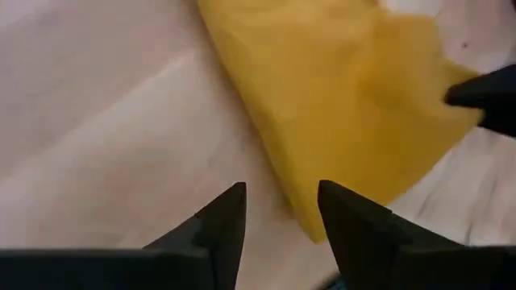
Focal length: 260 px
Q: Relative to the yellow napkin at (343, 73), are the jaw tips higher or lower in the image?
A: Lower.
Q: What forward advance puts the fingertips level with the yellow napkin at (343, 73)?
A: About 57 mm.
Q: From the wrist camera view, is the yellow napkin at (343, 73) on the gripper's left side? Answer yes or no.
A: No.
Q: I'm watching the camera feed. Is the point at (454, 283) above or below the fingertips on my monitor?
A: Below.
